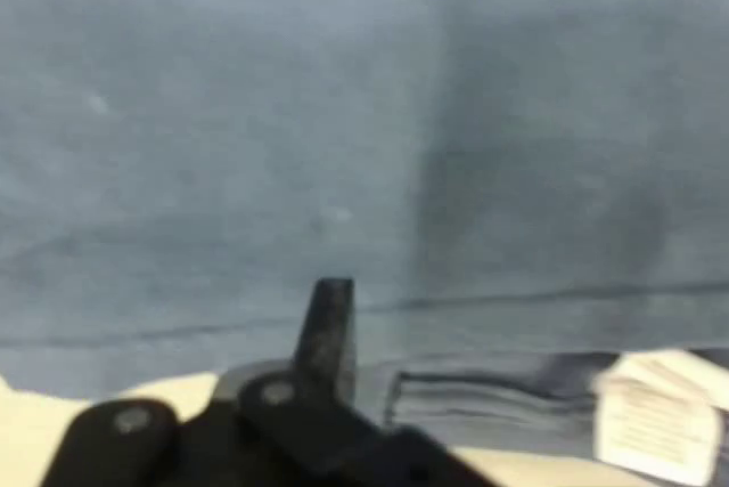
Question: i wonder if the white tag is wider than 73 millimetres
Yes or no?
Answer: No.

